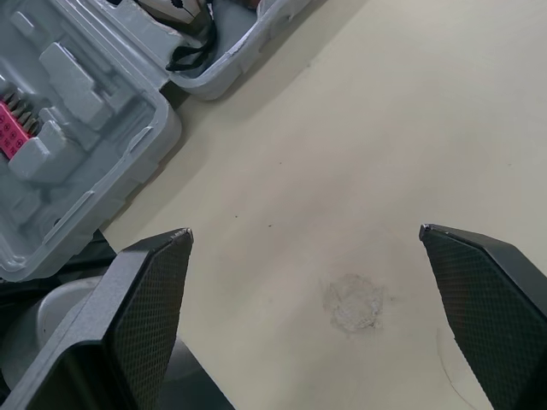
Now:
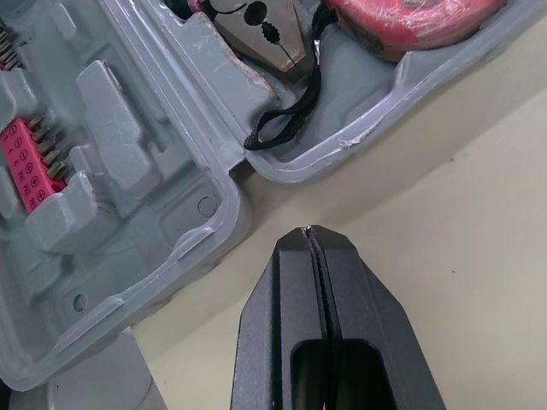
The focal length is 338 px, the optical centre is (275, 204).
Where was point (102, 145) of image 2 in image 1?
[65, 97]
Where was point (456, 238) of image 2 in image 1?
[317, 110]
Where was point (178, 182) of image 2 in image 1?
[126, 114]
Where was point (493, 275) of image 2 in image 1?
[341, 126]
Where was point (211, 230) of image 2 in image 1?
[150, 127]
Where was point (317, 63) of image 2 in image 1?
[212, 19]
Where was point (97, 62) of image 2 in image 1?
[54, 43]
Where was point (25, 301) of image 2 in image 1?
[13, 227]
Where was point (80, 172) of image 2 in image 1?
[50, 120]
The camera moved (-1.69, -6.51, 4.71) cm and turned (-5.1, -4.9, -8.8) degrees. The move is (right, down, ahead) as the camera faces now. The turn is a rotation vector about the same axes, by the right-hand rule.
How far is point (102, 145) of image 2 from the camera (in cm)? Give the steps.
Same point in image 1: (65, 97)
Lens distortion: small
With the camera's turn undone = (65, 97) rotated by (5.1, 4.9, 8.8) degrees = (117, 40)
Parallax in y = 40 - 145 = -105 px
Pixels from centre = 40 - 204 = -164 px
Depth = (focal length * move down - pixels from centre * move ahead) / parallax = (338 * (-6.51) - (-164) * 4.71) / (-105) = (-2200.38 - (-772.44)) / (-105) = -1427.94 / (-105) = 13.6 cm
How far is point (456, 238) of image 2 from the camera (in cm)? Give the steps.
Same point in image 1: (317, 110)
Lens distortion: small
With the camera's turn undone = (317, 110) rotated by (5.1, 4.9, 8.8) degrees = (365, 85)
Parallax in y = 85 - 238 = -153 px
Pixels from centre = 85 - 204 = -119 px
Depth = (focal length * move down - pixels from centre * move ahead) / parallax = (338 * (-6.51) - (-119) * 4.71) / (-153) = (-2200.38 - (-560.49)) / (-153) = -1639.89 / (-153) = 10.7 cm
